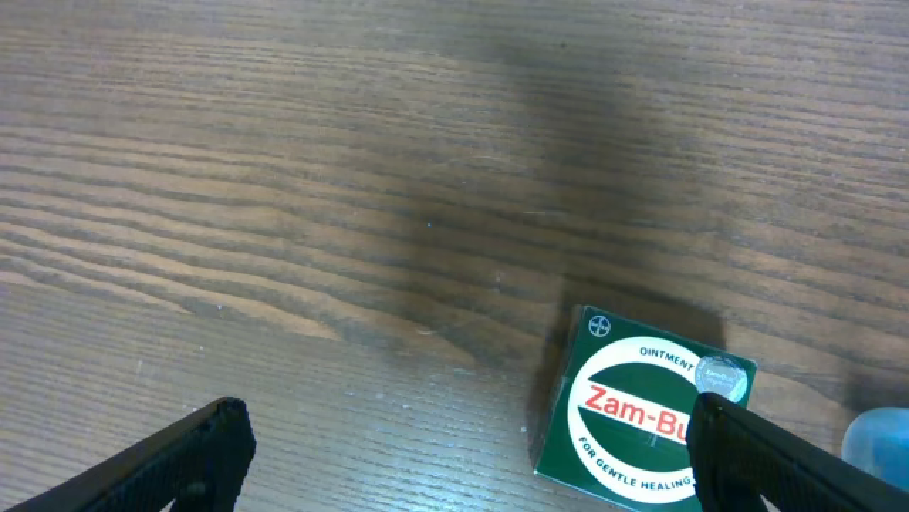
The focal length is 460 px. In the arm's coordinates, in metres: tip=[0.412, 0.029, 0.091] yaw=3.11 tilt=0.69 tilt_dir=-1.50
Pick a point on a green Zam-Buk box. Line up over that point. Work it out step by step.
Green Zam-Buk box: pixel (639, 371)
Going straight down, the gripper lands at: (475, 393)
Gap right in the image ≈ 0.059 m
Gap up in the image ≈ 0.010 m
Image right, in the arm's axes = (cos(yaw), sin(yaw)) = (cos(3.11), sin(3.11)) = (-1.000, 0.032)
Image up, in the arm's axes = (-sin(yaw), cos(yaw)) = (-0.032, -1.000)
Move = gap right · image right + gap up · image up = 0.059 · (-1.000, 0.032) + 0.010 · (-0.032, -1.000) = (-0.059, -0.008) m
Goal = tip + move = (0.412, 0.029) + (-0.059, -0.008) = (0.353, 0.021) m
Length of the move = √((-0.059)² + (-0.008)²) = 0.060 m
Lined up before moving (within 0.02 m)? 0.060 ≥ 0.02, so no
